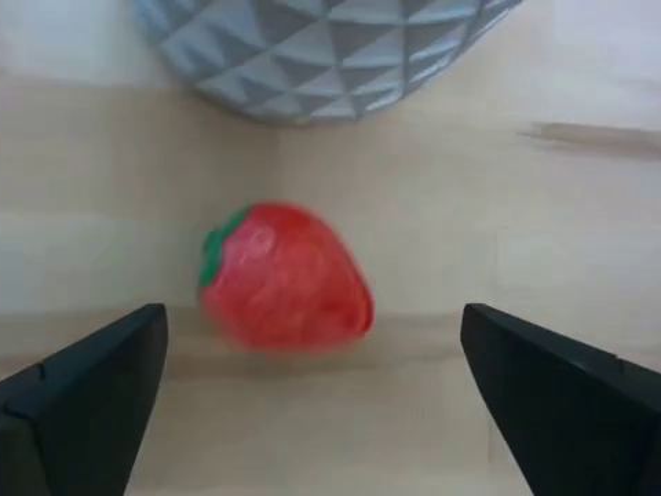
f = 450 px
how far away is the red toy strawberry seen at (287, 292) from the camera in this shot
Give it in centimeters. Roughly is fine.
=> 11
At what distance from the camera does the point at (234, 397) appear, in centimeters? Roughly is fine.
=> 15
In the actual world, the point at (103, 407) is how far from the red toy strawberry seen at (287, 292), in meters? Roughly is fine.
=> 0.05
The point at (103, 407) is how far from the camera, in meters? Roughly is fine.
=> 0.07
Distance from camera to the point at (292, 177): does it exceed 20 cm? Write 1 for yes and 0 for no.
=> 0
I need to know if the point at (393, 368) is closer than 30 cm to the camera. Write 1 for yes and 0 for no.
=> 1
